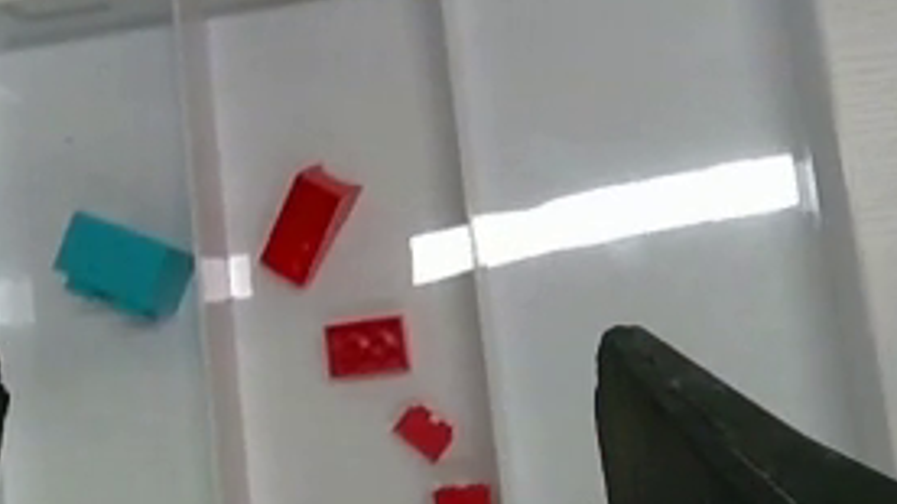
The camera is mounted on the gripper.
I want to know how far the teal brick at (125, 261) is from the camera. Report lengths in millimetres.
Approximately 377 millimetres
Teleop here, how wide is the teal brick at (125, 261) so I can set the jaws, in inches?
Approximately 0.9 inches
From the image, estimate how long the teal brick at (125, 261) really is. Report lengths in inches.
Approximately 1.6 inches
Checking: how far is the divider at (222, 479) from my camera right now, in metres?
Approximately 0.386 metres
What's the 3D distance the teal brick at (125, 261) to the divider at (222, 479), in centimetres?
Approximately 7.2 centimetres
